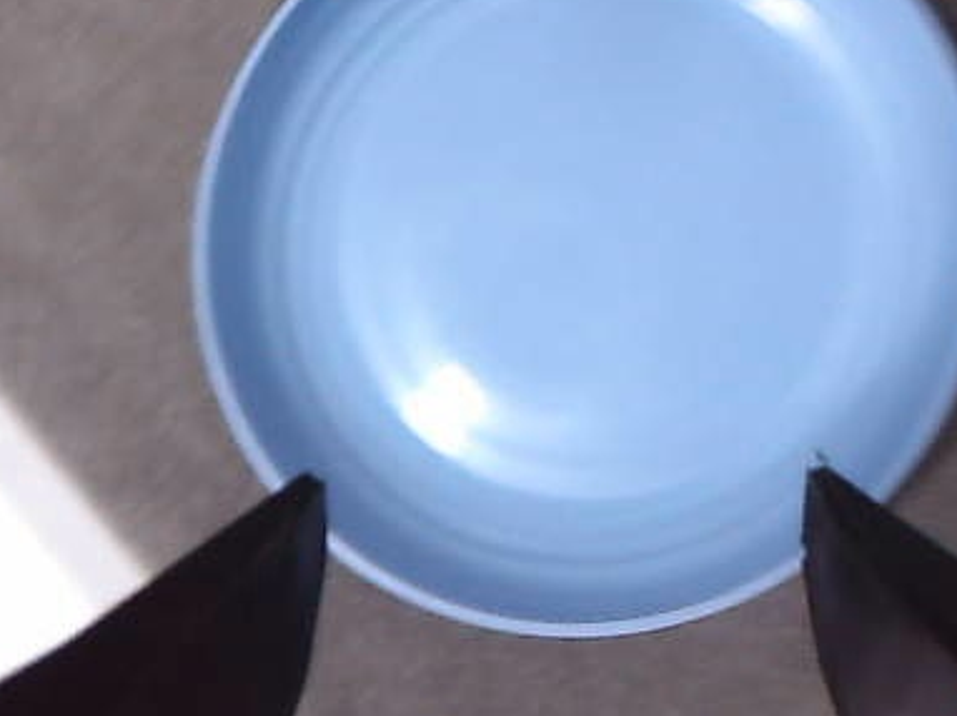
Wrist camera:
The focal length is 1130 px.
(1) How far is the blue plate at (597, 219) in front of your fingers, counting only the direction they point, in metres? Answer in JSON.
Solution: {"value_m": 0.182}
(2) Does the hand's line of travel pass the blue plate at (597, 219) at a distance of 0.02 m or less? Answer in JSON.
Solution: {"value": false}
